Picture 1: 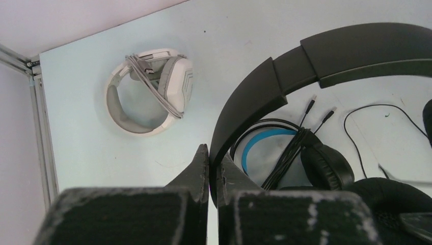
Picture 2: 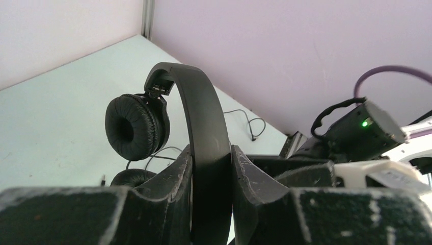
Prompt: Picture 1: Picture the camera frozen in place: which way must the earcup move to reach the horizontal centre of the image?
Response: left

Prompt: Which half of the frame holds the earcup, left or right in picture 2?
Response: left

